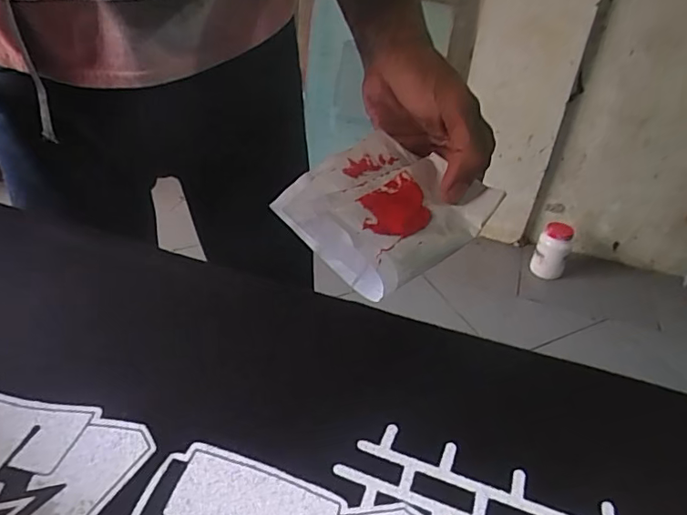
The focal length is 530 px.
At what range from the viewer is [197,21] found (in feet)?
1.538

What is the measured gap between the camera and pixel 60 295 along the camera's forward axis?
0.551 m

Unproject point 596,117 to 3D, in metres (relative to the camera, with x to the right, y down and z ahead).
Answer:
(0.715, -0.396, 1.497)

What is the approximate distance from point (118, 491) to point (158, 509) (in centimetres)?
1.2

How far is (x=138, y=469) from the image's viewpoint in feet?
0.466

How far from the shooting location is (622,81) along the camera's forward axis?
1.425 metres

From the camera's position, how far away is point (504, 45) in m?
1.467

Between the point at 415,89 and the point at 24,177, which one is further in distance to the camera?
the point at 24,177

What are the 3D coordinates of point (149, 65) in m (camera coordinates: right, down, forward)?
(-0.170, -0.168, 0.464)

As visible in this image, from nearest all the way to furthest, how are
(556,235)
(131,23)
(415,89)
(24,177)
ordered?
(415,89), (131,23), (24,177), (556,235)

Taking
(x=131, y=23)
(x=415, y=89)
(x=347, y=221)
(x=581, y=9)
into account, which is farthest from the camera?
(x=581, y=9)

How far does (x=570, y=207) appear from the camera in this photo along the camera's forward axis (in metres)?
1.642

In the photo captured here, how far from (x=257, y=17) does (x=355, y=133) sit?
125.9 cm

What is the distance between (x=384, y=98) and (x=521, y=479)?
27.0 cm

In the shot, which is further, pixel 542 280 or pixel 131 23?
pixel 542 280

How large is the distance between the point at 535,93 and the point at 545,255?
1.570 feet

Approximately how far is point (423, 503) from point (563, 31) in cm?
152.5

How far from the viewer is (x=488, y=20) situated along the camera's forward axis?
4.763 ft

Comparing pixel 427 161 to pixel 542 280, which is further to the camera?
pixel 542 280

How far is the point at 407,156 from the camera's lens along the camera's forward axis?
33.4 centimetres

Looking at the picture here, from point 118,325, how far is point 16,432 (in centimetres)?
43.8

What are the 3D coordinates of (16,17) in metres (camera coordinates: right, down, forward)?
(-0.266, -0.196, 0.431)

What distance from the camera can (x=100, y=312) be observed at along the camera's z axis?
56.0cm
